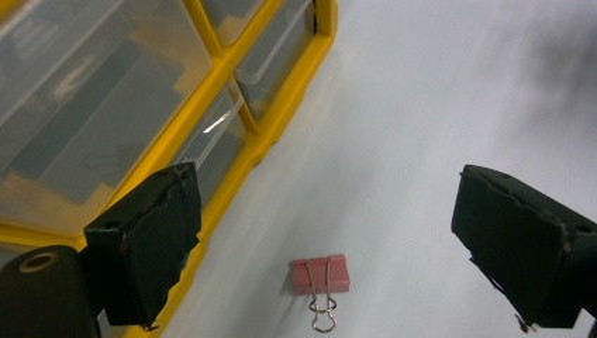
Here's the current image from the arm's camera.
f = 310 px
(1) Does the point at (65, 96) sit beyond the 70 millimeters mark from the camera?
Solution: yes
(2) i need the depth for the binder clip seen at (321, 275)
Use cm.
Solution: about 22.8 centimeters
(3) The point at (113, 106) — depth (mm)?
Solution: about 128 millimeters
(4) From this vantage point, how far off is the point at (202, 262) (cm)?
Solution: about 25.4 centimeters
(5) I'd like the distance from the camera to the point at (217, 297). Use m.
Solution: about 0.243 meters
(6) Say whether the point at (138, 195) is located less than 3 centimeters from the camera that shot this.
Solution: no
